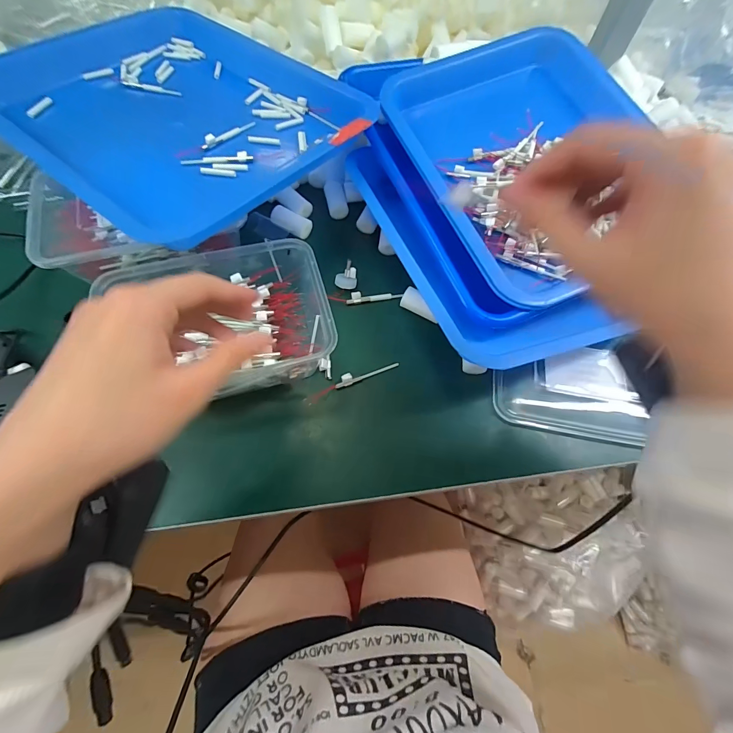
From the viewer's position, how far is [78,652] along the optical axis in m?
0.166

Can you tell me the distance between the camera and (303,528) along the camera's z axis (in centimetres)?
51.6

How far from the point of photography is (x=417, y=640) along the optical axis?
386 millimetres

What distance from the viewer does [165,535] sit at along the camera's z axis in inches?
20.53

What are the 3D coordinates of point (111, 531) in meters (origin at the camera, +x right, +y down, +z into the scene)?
(-0.134, 0.086, 0.190)

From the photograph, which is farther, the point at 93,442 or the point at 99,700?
the point at 99,700

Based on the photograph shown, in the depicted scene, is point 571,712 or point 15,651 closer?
point 15,651

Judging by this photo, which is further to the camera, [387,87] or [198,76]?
[198,76]

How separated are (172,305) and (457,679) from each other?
0.438 metres

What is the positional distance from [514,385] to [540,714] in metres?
0.917

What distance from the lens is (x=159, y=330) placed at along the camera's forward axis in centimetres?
16.1

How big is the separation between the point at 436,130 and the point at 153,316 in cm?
36.2

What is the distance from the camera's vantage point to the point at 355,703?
324 millimetres

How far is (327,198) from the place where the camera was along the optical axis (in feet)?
1.316

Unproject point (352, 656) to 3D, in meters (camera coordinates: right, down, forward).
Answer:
(-0.014, 0.301, 0.377)

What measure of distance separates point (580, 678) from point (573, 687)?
26mm

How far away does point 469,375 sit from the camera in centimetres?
32.5

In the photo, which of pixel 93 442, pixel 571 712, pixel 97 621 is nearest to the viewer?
pixel 93 442

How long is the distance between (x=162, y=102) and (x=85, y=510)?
0.411m

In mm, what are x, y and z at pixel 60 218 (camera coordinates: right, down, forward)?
(-256, -124, 304)

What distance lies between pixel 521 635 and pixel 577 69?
1.075 meters

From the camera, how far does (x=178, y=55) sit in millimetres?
424

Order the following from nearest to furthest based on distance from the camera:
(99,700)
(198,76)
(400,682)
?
(99,700)
(400,682)
(198,76)
